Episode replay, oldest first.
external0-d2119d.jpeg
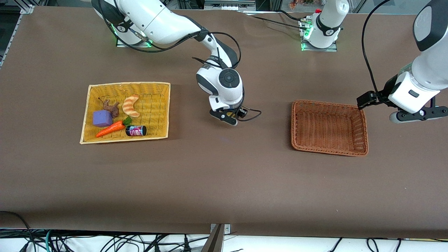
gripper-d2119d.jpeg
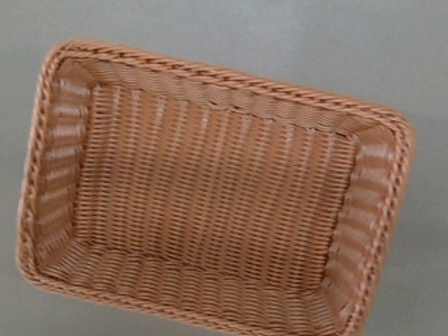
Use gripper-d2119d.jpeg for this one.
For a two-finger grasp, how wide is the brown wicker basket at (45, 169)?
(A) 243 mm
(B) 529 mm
A
